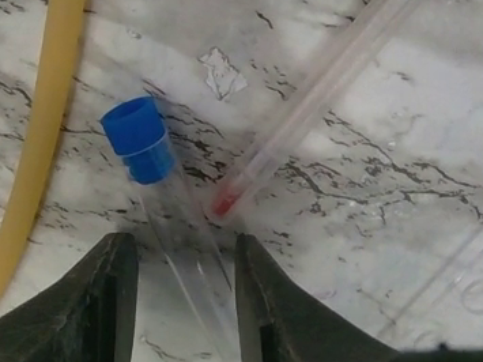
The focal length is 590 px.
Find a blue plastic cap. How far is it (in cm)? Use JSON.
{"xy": [135, 125], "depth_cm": 12.9}
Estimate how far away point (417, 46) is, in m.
0.127
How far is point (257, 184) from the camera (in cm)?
14.3
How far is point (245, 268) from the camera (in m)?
0.120
